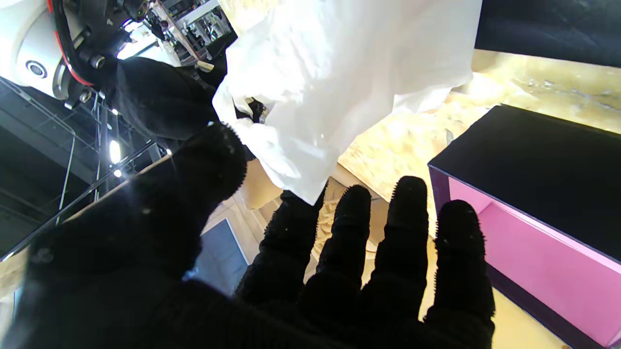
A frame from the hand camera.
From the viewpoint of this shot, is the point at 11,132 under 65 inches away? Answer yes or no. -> No
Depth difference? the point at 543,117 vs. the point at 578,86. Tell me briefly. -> About 1.0 inches.
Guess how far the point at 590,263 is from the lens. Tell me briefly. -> Looks like 8.4 inches.
